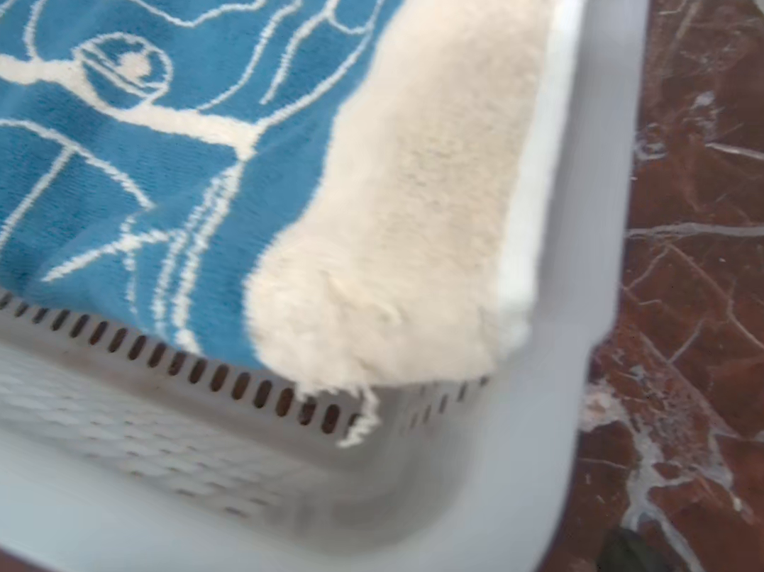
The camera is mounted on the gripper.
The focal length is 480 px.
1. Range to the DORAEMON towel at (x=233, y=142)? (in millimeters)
approximately 175mm
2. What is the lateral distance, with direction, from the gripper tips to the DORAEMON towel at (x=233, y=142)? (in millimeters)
left 51mm
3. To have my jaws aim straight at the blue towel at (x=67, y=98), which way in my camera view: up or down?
up
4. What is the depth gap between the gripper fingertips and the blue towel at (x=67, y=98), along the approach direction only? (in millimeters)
approximately 139mm
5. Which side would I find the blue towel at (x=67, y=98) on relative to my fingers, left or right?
left
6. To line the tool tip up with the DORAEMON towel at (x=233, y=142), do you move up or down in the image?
up
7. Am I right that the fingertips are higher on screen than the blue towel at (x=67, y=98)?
no
